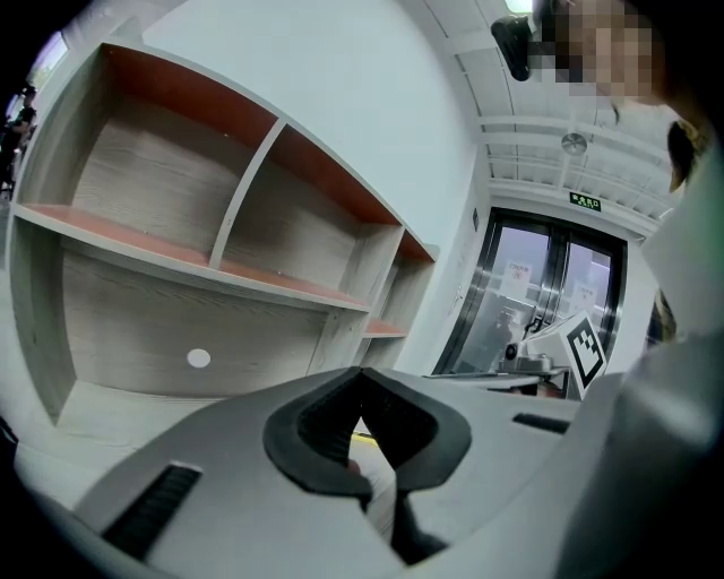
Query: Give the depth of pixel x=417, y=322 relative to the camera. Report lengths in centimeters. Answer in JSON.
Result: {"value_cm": 100.1}
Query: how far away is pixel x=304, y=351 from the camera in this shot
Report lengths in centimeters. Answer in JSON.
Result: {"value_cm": 45.6}
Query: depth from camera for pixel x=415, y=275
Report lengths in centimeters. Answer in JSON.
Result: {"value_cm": 61.4}
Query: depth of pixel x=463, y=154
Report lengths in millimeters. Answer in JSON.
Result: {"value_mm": 837}
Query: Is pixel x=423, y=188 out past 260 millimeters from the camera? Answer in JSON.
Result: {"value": true}
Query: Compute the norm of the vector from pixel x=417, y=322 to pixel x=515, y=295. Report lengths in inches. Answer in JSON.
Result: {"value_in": 67.2}
